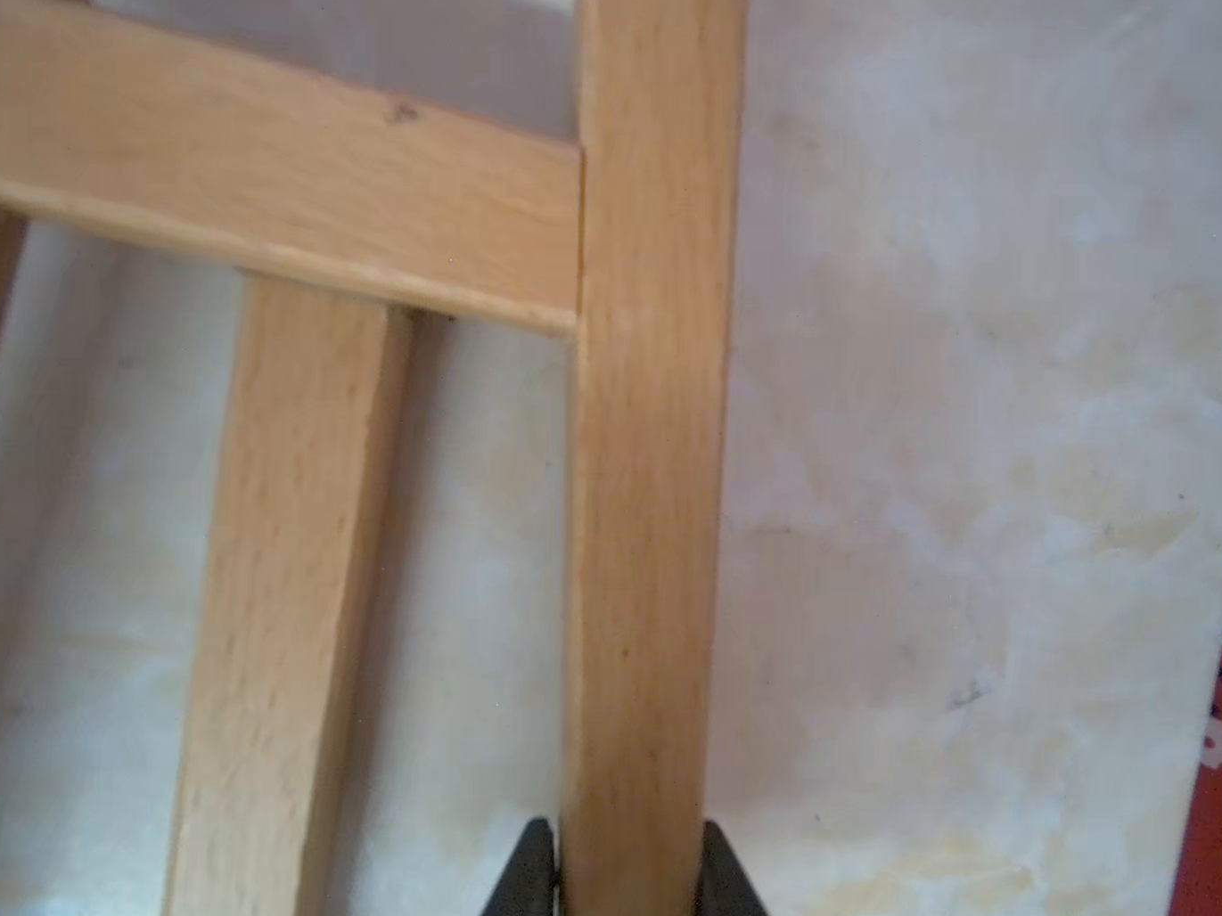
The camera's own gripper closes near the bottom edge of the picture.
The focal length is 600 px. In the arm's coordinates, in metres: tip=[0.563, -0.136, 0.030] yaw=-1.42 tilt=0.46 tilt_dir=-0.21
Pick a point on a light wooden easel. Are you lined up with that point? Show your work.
Light wooden easel: pixel (373, 202)
Spot straight below the gripper: (611, 864)
Error right in the image ≈ -0.030 m
Error up in the image ≈ 0.086 m
Image right, in the arm's axes = (cos(yaw), sin(yaw)) = (cos(-1.42), sin(-1.42)) = (0.150, -0.989)
Image up, in the arm's axes = (-sin(yaw), cos(yaw)) = (0.989, 0.150)
Move = error right * image right + error up * image up = -0.030 * (0.150, -0.989) + 0.086 * (0.989, 0.150) = (0.081, 0.043) m
Target = tip + move = (0.563, -0.136) + (0.081, 0.043) = (0.644, -0.093) m
Length of the move = sqrt(0.081^2 + 0.043^2) = 0.092 m
Lined up (within 0.02 m)? 0.092 >= 0.02, so no
